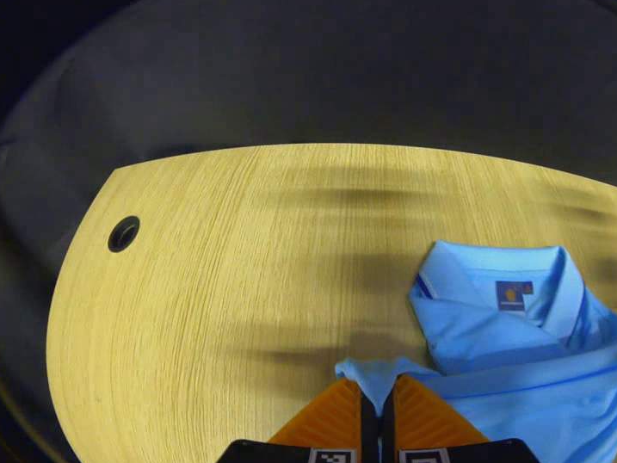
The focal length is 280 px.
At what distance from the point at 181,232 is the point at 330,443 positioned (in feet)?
0.932

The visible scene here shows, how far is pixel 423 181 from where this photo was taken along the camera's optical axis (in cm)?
27.8

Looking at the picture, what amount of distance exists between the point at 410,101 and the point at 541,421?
13.81 inches

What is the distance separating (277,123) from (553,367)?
0.376 metres

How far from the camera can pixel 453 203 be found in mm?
254

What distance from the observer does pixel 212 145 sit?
34.1 centimetres

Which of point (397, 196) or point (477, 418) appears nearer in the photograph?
point (477, 418)

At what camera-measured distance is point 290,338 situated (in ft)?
0.654

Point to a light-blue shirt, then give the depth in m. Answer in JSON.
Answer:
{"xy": [515, 355], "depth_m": 0.140}

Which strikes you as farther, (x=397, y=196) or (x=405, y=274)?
(x=397, y=196)

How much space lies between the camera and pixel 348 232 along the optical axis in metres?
0.252

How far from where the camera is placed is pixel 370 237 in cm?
24.5

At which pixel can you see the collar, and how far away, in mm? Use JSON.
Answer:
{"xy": [506, 273], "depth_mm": 193}

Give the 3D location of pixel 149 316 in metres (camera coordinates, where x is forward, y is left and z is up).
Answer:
(0.237, 0.170, -0.087)

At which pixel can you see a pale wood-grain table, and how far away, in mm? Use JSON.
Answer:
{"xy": [188, 311], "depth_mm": 232}

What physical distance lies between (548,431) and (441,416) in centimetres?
15.1

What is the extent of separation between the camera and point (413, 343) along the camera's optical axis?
0.178m

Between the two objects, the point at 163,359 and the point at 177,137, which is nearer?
the point at 163,359

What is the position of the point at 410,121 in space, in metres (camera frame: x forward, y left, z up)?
(0.265, -0.102, 0.140)

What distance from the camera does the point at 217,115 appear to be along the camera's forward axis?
291 mm
